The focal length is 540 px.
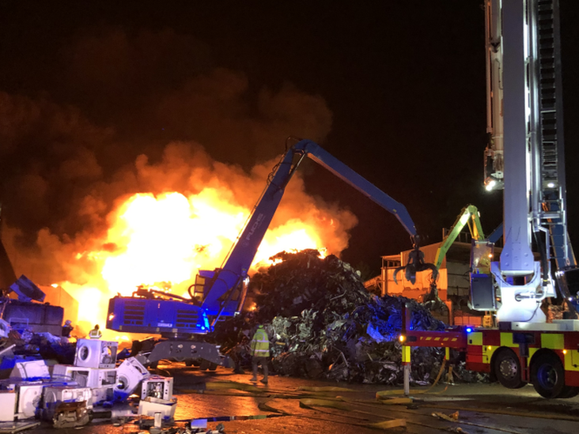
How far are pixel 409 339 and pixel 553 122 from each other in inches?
222

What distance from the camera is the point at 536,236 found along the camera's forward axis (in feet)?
37.7

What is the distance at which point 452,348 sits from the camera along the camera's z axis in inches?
470

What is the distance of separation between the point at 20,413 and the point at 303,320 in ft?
38.0

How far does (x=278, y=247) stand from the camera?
95.8 ft

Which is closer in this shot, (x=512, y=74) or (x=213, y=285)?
(x=512, y=74)

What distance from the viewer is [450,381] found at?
46.0ft

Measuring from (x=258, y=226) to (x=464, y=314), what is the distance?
58.8 feet

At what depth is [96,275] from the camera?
29.2 m

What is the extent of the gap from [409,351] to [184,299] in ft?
22.3

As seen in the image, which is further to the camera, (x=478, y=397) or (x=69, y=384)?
(x=478, y=397)

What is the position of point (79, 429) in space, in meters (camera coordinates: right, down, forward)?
(-2.68, 2.72, 7.09)

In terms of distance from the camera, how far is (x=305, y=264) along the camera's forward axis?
20.8m

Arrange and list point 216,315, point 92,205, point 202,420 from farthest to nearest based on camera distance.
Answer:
1. point 92,205
2. point 216,315
3. point 202,420

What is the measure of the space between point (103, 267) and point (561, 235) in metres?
23.1

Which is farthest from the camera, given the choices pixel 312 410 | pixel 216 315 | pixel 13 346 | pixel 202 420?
pixel 216 315

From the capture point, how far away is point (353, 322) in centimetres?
1621

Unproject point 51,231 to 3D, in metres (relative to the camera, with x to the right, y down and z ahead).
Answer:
(-13.81, 0.83, 32.24)

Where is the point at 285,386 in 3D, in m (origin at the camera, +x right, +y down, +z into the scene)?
(-0.08, 3.94, 12.60)

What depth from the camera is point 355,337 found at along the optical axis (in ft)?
51.3

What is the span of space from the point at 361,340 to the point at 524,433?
341 inches

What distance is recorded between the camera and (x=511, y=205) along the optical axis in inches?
446

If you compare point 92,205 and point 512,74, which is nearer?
point 512,74
